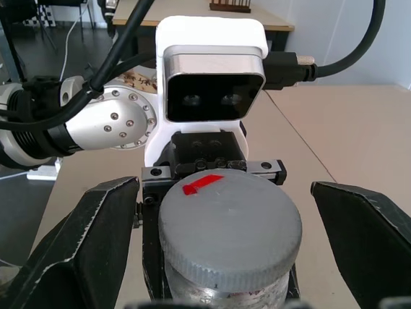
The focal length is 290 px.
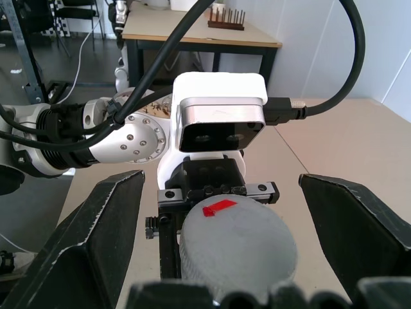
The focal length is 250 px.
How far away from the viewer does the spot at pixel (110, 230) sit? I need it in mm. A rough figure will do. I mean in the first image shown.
73 mm
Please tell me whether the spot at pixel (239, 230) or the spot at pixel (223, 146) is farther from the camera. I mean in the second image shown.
the spot at pixel (223, 146)
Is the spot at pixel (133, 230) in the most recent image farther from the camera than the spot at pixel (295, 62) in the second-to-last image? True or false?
false
